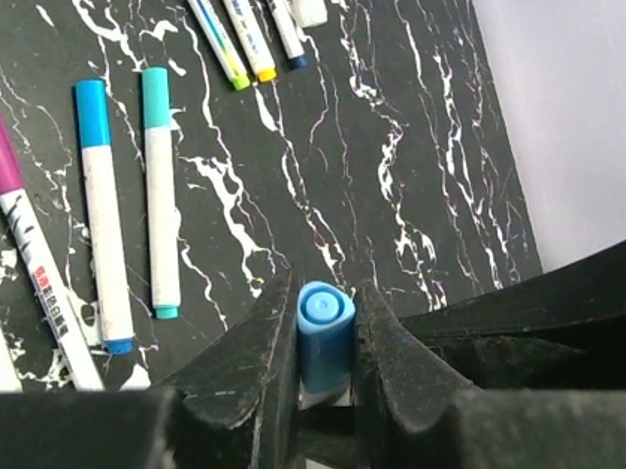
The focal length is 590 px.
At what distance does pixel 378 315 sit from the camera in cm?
11.3

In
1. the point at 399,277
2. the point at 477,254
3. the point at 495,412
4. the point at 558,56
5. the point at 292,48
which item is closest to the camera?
the point at 495,412

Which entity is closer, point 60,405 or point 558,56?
point 60,405

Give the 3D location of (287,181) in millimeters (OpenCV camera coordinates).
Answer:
(-15, -33, 363)

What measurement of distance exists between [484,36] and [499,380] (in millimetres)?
541

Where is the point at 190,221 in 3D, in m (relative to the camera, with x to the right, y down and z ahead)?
(-0.063, -0.007, 0.306)

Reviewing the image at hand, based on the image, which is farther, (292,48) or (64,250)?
(292,48)

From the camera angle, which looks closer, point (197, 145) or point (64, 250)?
point (64, 250)

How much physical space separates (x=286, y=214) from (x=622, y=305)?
0.251 m

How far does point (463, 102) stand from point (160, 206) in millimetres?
364

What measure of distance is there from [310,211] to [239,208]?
2.32 inches

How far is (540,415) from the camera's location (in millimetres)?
33

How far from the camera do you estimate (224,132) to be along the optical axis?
32.9 centimetres

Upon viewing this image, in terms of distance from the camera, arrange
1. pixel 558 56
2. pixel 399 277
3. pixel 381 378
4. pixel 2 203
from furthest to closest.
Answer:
pixel 558 56 > pixel 399 277 > pixel 2 203 > pixel 381 378

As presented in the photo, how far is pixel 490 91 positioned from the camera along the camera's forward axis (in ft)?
1.975

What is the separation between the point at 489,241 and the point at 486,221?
0.019 meters

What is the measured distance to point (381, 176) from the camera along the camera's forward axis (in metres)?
0.439

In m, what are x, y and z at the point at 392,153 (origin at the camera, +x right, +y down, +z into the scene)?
(0.062, -0.063, 0.453)

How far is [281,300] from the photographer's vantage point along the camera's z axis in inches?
4.86

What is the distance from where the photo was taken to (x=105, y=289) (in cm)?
26.1

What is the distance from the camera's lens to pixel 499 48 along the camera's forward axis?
0.619m

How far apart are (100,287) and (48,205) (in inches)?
1.64

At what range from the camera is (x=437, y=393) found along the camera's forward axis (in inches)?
3.04
